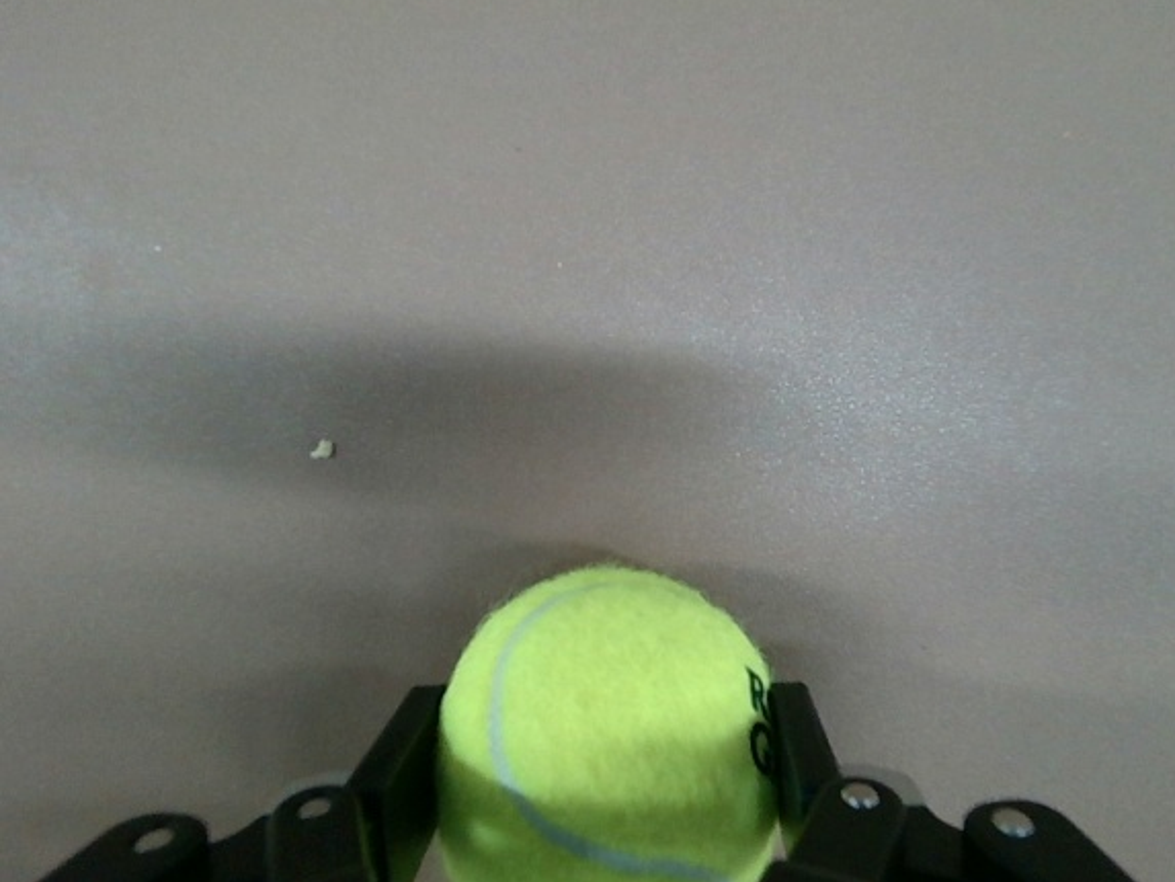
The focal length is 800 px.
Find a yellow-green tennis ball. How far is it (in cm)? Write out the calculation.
Position in the image: (603, 735)
Edges: (439, 742), (767, 742)
Apparent span = 767 - 439 = 328 px
Real span ≈ 5.6 cm
Depth = focal length · real span / apparent span = 800 · 5.6 / 328 = 13.7 cm
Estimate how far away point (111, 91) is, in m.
0.178
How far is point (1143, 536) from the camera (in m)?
0.184
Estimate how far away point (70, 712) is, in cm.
18.2
